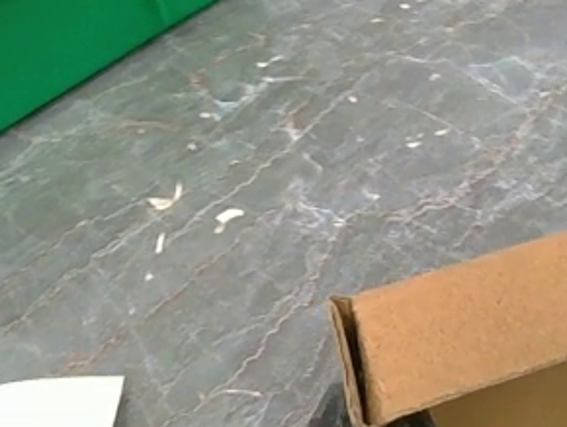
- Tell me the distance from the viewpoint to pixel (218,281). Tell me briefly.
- Looks like 23.4 centimetres.
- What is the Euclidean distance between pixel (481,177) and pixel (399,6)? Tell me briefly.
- I get 9.8 centimetres.
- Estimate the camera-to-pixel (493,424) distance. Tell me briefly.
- Maybe 16.2 centimetres.
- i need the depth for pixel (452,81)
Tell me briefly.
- Looks like 27.1 centimetres.
